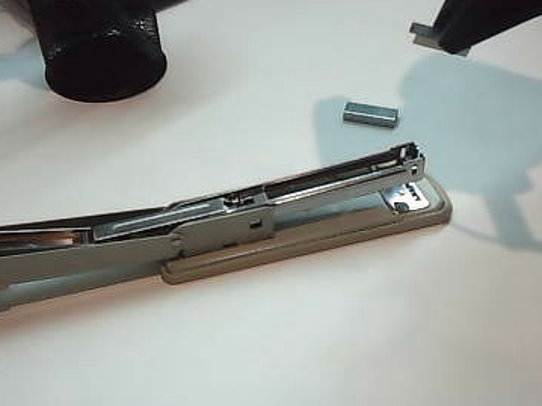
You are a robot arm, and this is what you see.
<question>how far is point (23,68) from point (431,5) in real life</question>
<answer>0.313 metres</answer>
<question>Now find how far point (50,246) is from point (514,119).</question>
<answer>0.292 metres</answer>
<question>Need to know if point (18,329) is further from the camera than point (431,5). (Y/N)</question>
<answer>N</answer>
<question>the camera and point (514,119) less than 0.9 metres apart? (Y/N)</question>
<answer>Y</answer>
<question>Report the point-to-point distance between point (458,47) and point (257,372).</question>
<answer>0.181 metres</answer>
